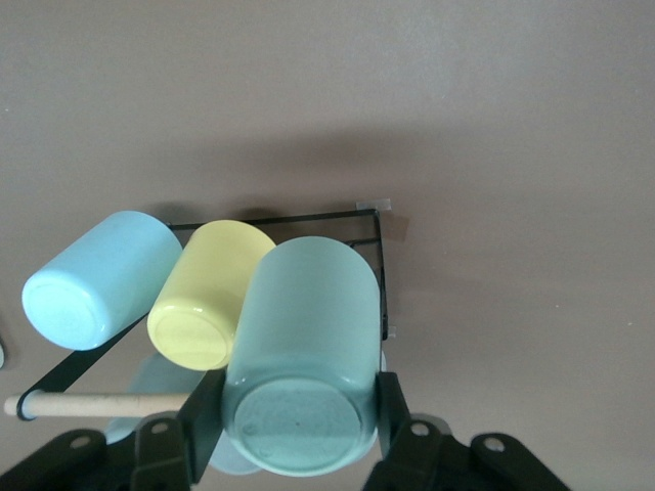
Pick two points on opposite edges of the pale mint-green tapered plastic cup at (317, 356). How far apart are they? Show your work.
True size ≈ 5.5 cm
Edge pixels: (231, 353), (379, 359)
Apparent size = sqrt((379 - 231)^2 + (359 - 353)^2) = 148 px
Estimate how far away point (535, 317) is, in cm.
37.5
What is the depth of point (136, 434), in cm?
11.2
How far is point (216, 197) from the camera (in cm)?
36.7
